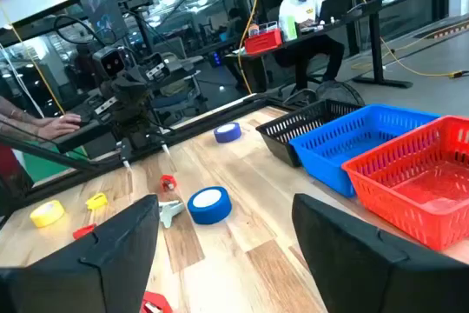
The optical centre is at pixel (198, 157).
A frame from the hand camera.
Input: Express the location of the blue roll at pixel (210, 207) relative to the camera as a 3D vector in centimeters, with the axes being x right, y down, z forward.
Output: (1.1, 6.8, 39.0)
